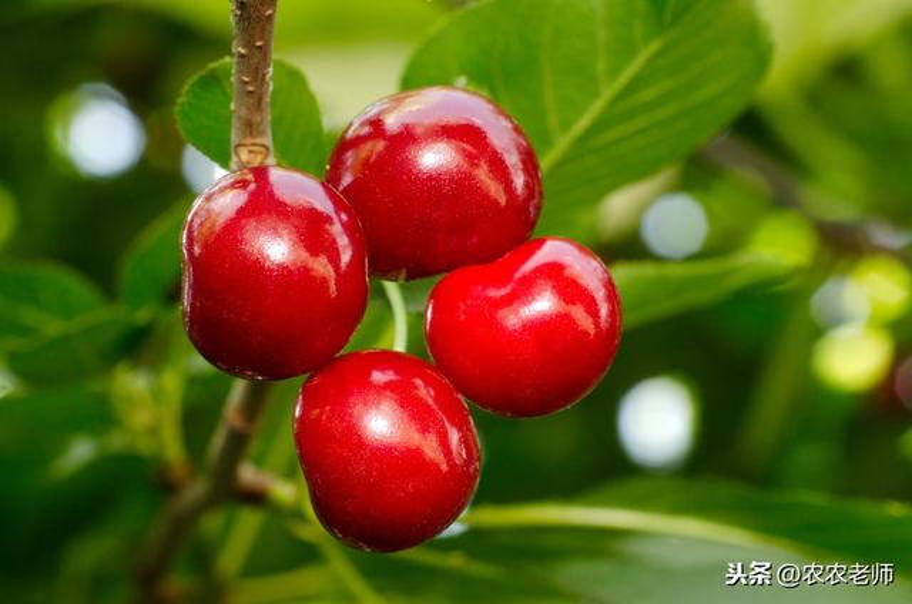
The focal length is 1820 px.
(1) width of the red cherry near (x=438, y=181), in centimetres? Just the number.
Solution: 2.4
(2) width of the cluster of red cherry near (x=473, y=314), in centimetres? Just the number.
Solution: 4.9
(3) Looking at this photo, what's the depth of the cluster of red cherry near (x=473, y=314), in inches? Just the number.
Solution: 8.1
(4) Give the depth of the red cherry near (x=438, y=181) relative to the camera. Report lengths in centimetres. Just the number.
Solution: 20.4
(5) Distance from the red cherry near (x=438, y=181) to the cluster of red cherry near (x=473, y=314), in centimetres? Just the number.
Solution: 1.5
